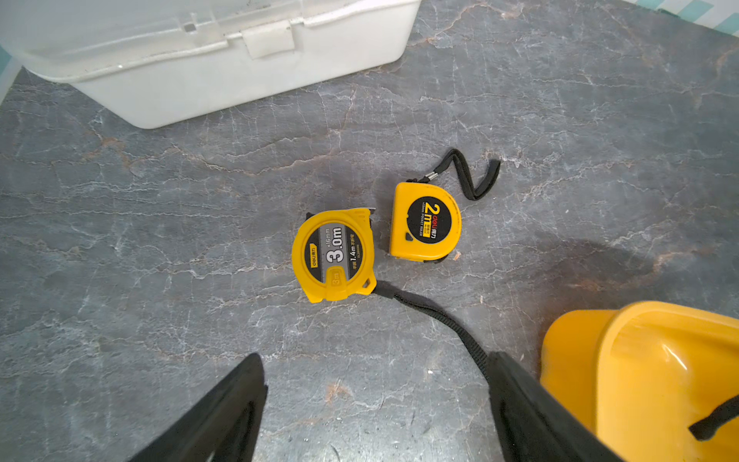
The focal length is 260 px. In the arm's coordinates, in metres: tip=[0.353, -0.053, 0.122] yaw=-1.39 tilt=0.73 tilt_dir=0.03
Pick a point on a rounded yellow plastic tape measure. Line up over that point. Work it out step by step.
Rounded yellow plastic tape measure: pixel (332, 246)
Spot straight below the gripper: (355, 330)
Offset right in the picture ≈ -0.019 m
Offset up in the picture ≈ 0.056 m
Picture right, in the arm's axes = (cos(yaw), sin(yaw)) = (cos(-1.39), sin(-1.39)) = (0.180, -0.984)
Picture up, in the arm's axes = (-sin(yaw), cos(yaw)) = (0.984, 0.180)
Move = offset right * picture right + offset up * picture up = -0.019 * (0.180, -0.984) + 0.056 * (0.984, 0.180) = (0.052, 0.029) m
Goal = tip + move = (0.353, -0.053) + (0.052, 0.029) = (0.405, -0.024) m
Distance to move = sqrt(0.052^2 + 0.029^2) = 0.060 m
Lined up to begin with (within 0.02 m)? 0.060 >= 0.02, so no
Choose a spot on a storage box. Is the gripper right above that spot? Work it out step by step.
Storage box: pixel (168, 61)
Spot straight below the gripper: (355, 330)
Offset right in the picture ≈ -0.123 m
Offset up in the picture ≈ 0.157 m
Picture right, in the arm's axes = (cos(yaw), sin(yaw)) = (cos(-1.39), sin(-1.39)) = (0.180, -0.984)
Picture up, in the arm's axes = (-sin(yaw), cos(yaw)) = (0.984, 0.180)
Move = offset right * picture right + offset up * picture up = -0.123 * (0.180, -0.984) + 0.157 * (0.984, 0.180) = (0.132, 0.149) m
Goal = tip + move = (0.353, -0.053) + (0.132, 0.149) = (0.485, 0.096) m
Distance to move = sqrt(0.132^2 + 0.149^2) = 0.199 m
Lined up (within 0.02 m)? 0.199 >= 0.02, so no
